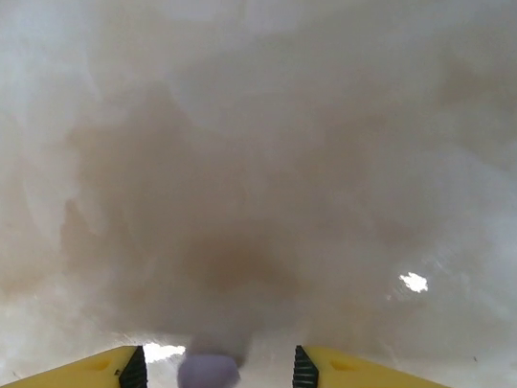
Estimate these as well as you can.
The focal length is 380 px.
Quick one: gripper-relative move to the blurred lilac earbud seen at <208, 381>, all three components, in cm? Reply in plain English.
I'd say 0.3 centimetres left, 0.8 centimetres down and 0.2 centimetres forward.
